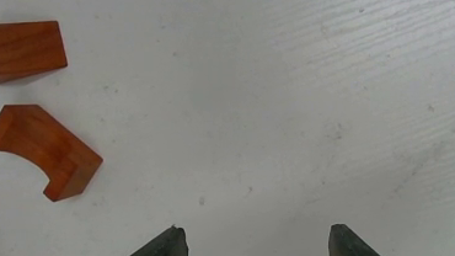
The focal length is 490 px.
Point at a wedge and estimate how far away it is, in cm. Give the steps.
Position in the image: (26, 51)
Edge pixels: (18, 22), (30, 78)
Size in pixels = √((30 - 18)² + (78 - 22)²) = 57 px
True size ≈ 3.3 cm
Depth = focal length × true size / size in pixels = 490 × 3.3 / 57 = 28.4 cm
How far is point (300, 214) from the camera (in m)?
0.290
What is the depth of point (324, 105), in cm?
27.7
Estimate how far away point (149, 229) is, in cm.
31.2
